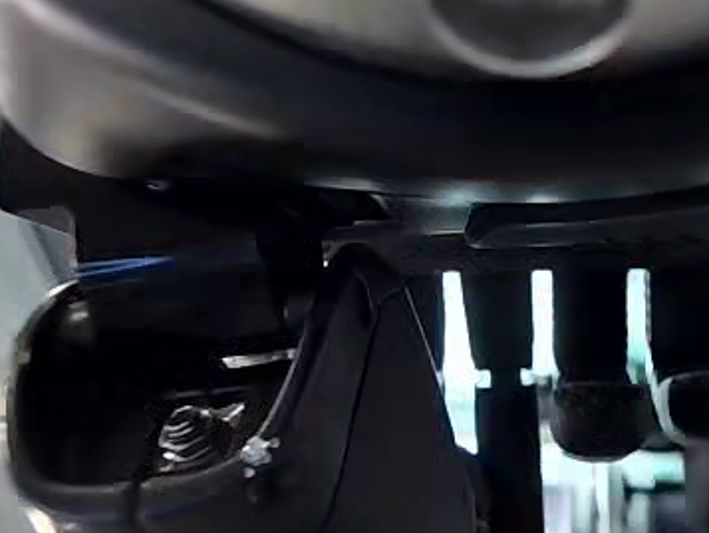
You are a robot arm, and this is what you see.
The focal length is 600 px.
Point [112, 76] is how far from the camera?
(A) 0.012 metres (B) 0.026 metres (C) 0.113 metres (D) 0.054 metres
(D)

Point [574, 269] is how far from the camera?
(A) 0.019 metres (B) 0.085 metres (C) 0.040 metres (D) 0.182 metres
(B)

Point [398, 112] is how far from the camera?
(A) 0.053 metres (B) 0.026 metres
(A)

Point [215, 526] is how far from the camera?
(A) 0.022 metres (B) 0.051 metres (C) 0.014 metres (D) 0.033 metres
(B)

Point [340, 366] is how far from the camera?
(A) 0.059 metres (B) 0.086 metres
(A)

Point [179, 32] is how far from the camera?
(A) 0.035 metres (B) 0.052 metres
(B)

